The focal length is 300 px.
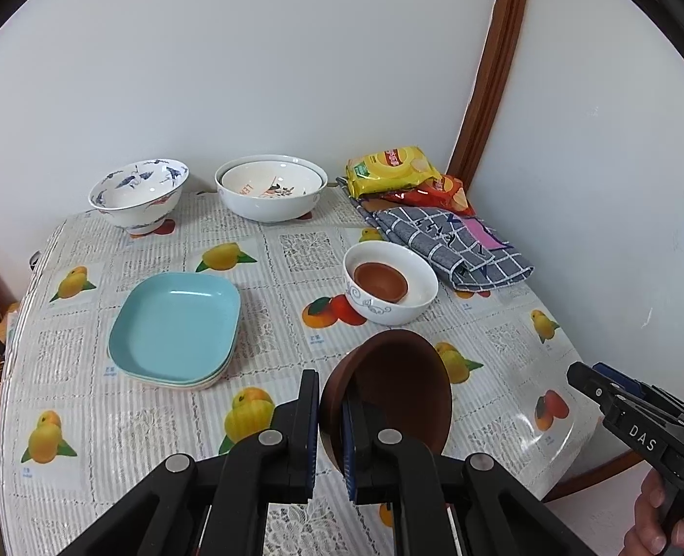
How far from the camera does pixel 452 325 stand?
0.403 metres

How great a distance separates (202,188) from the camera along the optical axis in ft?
1.799

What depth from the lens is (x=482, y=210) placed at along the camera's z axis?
0.746 metres

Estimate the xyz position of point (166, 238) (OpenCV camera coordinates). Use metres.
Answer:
(-0.278, -0.068, 0.417)

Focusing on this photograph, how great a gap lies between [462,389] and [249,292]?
0.292m

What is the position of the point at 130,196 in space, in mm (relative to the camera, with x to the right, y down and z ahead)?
(-384, -159, 436)

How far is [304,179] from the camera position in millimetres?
550

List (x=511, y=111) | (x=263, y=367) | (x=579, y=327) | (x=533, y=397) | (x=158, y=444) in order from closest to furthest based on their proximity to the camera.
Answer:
1. (x=158, y=444)
2. (x=263, y=367)
3. (x=533, y=397)
4. (x=579, y=327)
5. (x=511, y=111)

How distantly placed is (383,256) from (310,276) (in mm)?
104

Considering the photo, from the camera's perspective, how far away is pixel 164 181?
0.462m

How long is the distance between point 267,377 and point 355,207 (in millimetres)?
397

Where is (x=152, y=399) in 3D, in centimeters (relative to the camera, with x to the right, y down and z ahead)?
(-19.1, 12.0, 23.9)

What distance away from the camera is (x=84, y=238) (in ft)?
1.245

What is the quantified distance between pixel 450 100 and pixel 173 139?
640mm

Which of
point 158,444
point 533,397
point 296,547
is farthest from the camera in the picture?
point 533,397

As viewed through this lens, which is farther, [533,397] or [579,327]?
[579,327]

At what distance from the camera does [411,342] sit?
126 mm

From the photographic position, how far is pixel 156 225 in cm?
42.4

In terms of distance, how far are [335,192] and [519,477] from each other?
59.8 centimetres

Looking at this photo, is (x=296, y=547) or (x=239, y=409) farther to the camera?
(x=239, y=409)

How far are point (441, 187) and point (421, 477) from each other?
24.80 inches

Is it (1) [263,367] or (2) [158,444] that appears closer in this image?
(2) [158,444]

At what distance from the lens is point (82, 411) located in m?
0.199
